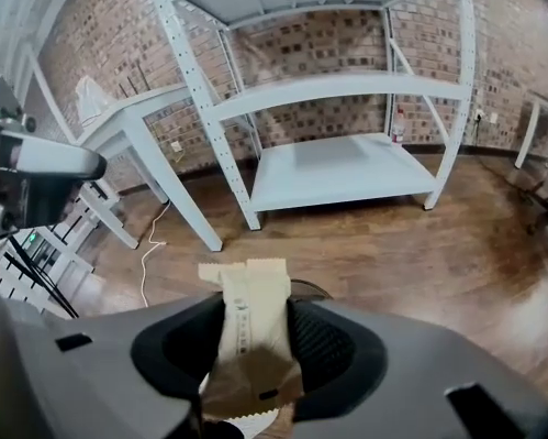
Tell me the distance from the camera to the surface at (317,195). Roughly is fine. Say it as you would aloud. Seven hundred eight millimetres.
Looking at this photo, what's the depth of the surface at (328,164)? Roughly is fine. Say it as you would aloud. Eight hundred fifty-three millimetres.
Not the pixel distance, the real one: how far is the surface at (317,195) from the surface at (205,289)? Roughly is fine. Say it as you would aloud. Six hundred sixty-three millimetres.
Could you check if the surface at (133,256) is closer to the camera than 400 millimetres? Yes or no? No.
